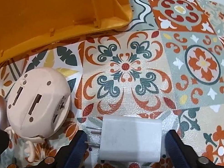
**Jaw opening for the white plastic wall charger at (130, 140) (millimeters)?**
46 millimeters

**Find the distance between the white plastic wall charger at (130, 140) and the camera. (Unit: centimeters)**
10 centimeters

